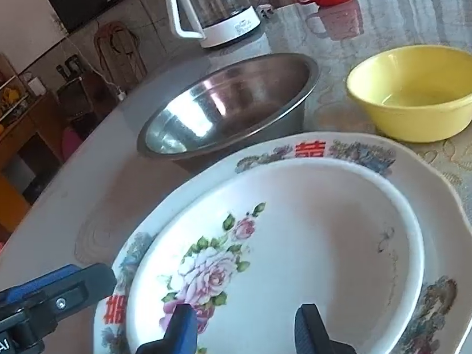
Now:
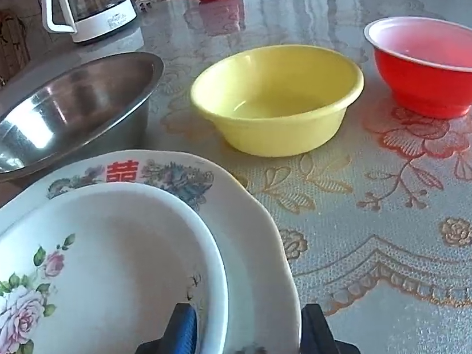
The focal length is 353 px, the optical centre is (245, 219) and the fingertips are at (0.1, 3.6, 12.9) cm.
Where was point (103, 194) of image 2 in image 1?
[297, 167]
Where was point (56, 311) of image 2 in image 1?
[250, 267]
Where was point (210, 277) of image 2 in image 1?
[407, 232]
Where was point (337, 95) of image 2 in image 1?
[471, 87]
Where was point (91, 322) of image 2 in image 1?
[285, 275]
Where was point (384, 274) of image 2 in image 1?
out of view
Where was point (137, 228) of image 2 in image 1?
[330, 195]
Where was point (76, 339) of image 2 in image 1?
[271, 290]
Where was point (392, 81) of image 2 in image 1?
out of view
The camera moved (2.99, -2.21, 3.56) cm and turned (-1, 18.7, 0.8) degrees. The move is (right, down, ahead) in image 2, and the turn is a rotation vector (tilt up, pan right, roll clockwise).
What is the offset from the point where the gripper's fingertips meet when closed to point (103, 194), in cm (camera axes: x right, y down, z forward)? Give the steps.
Match in image 1: (297, 167)
Lens distortion: too large to triangulate
Estimated depth ≈ 16.8 cm
Right of the camera ≈ -7.1 cm
Down from the camera ≈ -1.3 cm
From the fingertips = (right, down, depth) - fingertips = (-7.1, -1.3, 16.8) - (0.1, 3.6, 12.9) = (-7.2, -4.9, 3.9) cm
Would the fingertips close on that exact spot? no
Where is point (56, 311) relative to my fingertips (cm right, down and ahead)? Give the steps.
Match in image 1: (250, 267)
Lens distortion: too large to triangulate
Estimated depth ≈ 15.1 cm
Right of the camera ≈ -9.2 cm
Down from the camera ≈ 4.5 cm
From the fingertips = (right, down, depth) - fingertips = (-9.2, 4.5, 15.1) - (0.1, 3.6, 12.9) = (-9.3, 0.9, 2.2) cm
Would the fingertips close on that exact spot? no
